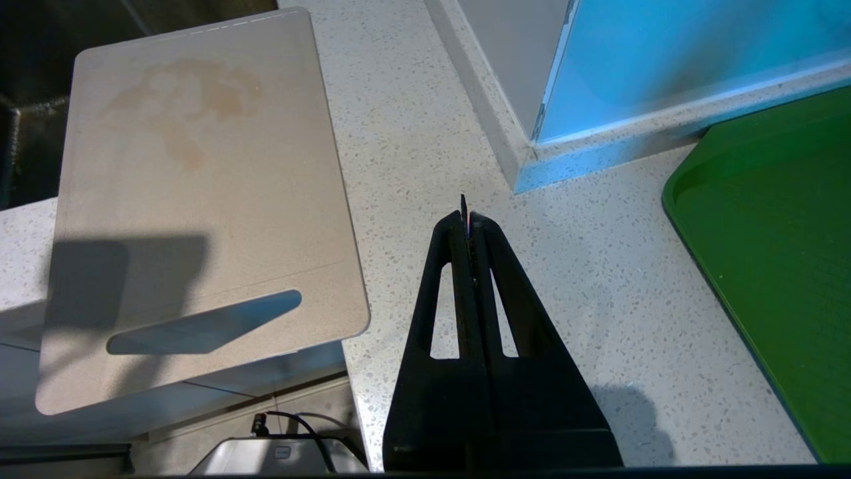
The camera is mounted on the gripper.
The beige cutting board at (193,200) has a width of 259 millimeters.
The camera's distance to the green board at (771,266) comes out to 339 millimeters.
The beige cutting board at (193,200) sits 382 millimeters from the camera.
